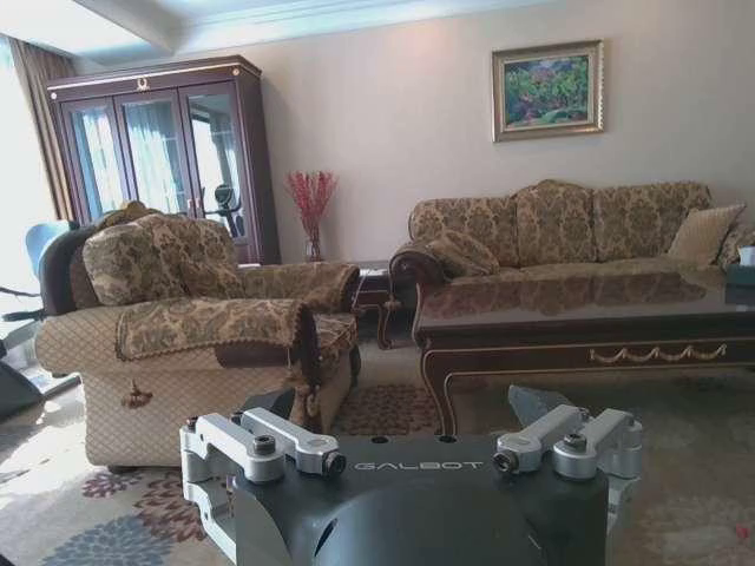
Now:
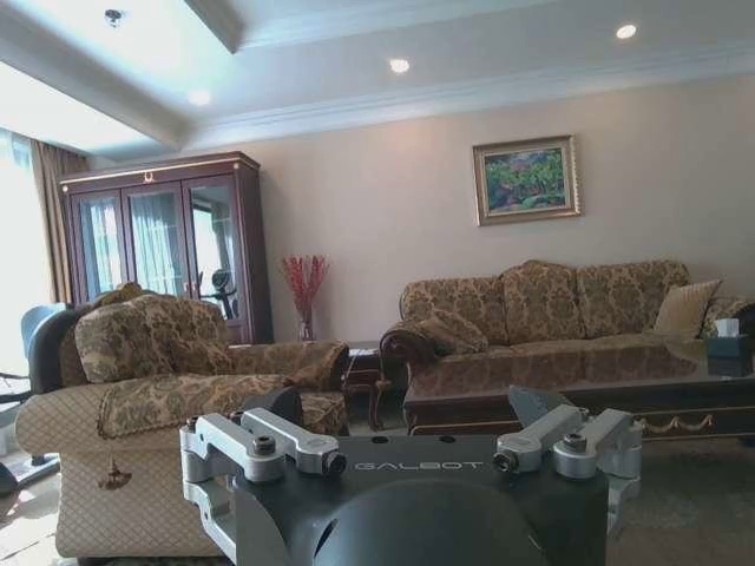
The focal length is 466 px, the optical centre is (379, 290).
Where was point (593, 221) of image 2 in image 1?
[617, 138]
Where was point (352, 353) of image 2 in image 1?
[361, 273]
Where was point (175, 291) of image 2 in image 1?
[178, 208]
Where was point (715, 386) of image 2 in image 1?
[734, 317]
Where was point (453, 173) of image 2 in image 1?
[469, 83]
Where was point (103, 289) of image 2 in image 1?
[104, 205]
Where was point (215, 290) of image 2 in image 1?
[218, 206]
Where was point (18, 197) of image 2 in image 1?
[4, 104]
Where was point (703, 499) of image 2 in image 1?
[703, 421]
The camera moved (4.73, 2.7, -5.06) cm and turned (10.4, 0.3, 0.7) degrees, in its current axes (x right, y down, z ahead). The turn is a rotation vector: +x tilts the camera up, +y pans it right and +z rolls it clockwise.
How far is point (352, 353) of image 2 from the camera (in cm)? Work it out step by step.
In image 1: (361, 273)
Lens distortion: small
Corrected for the turn = (361, 273) rotated by (-10.4, -0.3, -0.7) degrees = (359, 358)
Parallax in x = 359 − 352 = 7 px, too small to triangulate
Depth by eye ≈ 295.3 cm
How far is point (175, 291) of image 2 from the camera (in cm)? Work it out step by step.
In image 1: (178, 208)
Lens distortion: small
Corrected for the turn = (178, 208) rotated by (-10.4, -0.3, -0.7) degrees = (178, 296)
Parallax in y = 296 − 291 = 5 px, too small to triangulate
Depth by eye ≈ 351.8 cm
